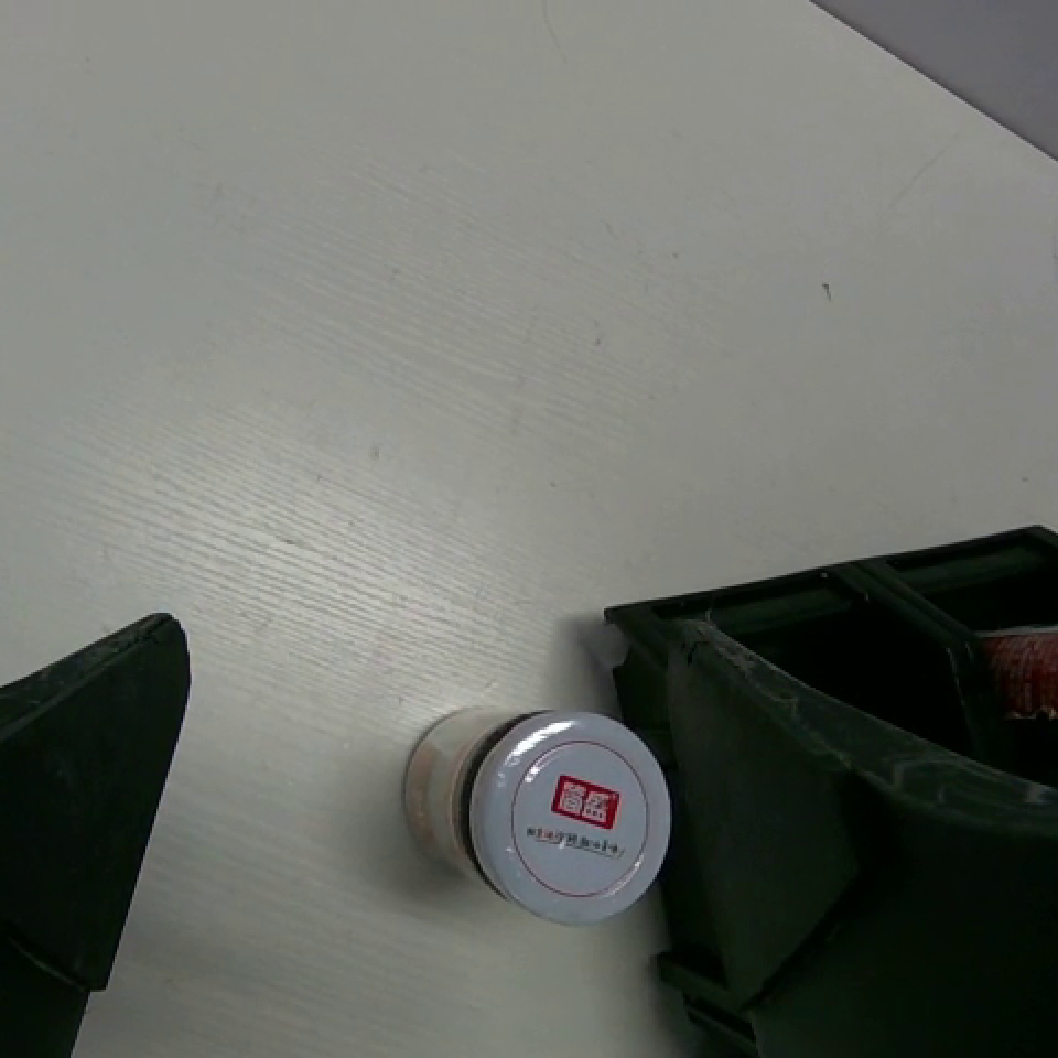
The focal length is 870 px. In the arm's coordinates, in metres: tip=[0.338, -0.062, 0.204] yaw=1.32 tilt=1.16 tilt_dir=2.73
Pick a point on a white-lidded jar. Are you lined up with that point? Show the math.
White-lidded jar: pixel (547, 805)
Going straight down, the gripper lands at: (272, 696)
Offset right in the picture ~ 0.068 m
Offset up in the picture ~ -0.035 m
Picture right, in the arm's axes = (cos(yaw), sin(yaw)) = (cos(1.32), sin(1.32)) = (0.248, 0.969)
Picture up, in the arm's axes = (-sin(yaw), cos(yaw)) = (-0.969, 0.248)
Move = offset right * picture right + offset up * picture up = 0.068 * (0.248, 0.969) + (-0.035) * (-0.969, 0.248) = (0.051, 0.057) m
Goal = tip + move = (0.338, -0.062) + (0.051, 0.057) = (0.389, -0.005) m
Length of the move = sqrt(0.051**2 + 0.057**2) = 0.076 m
Lined up (within 0.02 m)? 0.076 >= 0.02, so no
